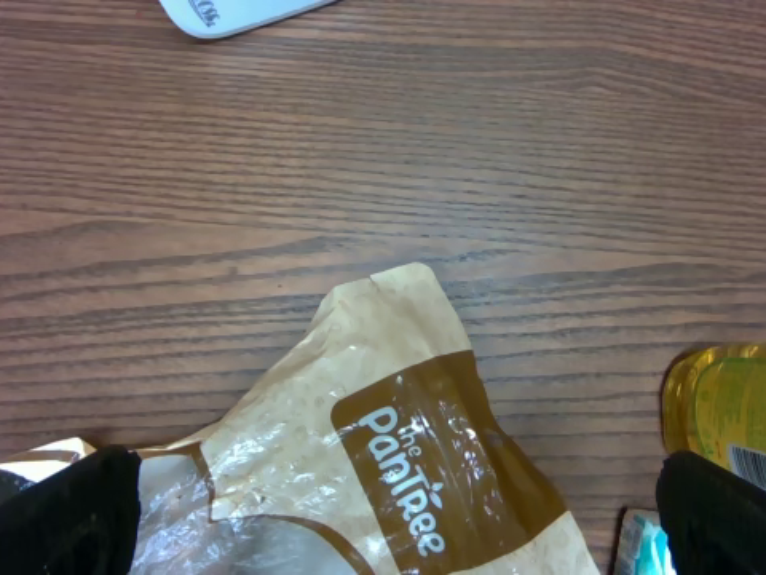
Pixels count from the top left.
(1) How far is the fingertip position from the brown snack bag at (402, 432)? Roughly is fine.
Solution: approximately 3 in
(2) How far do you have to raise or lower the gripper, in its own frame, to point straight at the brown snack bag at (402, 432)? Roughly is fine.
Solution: down 2 in
